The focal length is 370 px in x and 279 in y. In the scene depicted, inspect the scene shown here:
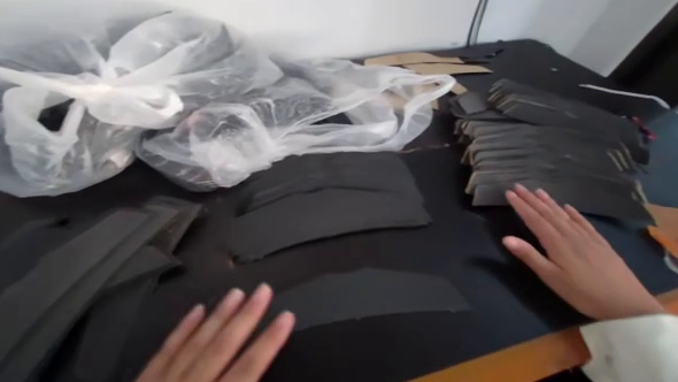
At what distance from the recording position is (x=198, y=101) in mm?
425

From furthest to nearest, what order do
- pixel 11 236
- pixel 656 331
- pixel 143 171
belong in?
1. pixel 143 171
2. pixel 11 236
3. pixel 656 331

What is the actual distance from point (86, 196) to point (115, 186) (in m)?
0.035

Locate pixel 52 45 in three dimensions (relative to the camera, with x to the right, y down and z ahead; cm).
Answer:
(-29.1, -19.0, 31.9)

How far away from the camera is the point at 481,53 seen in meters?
0.704

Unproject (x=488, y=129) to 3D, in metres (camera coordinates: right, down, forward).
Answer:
(0.207, -0.114, 0.512)

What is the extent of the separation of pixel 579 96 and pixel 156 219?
66.9 centimetres

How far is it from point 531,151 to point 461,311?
0.272 metres

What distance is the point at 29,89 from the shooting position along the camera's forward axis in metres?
0.304

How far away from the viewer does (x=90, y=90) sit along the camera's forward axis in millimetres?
326

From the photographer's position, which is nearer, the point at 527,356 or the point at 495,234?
the point at 527,356

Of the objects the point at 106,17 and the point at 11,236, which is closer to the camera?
the point at 106,17

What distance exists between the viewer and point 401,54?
686mm

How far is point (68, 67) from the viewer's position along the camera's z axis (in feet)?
1.122

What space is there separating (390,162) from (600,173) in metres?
0.260

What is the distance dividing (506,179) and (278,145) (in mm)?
279

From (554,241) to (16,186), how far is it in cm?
56.0

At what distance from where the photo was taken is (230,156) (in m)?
0.379

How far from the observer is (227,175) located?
1.282 ft

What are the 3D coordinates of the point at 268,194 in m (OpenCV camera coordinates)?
(-0.079, 0.003, 0.422)

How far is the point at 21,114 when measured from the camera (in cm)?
31.1

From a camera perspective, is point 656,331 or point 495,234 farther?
point 495,234

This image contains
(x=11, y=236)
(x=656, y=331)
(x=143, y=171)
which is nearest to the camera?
(x=656, y=331)
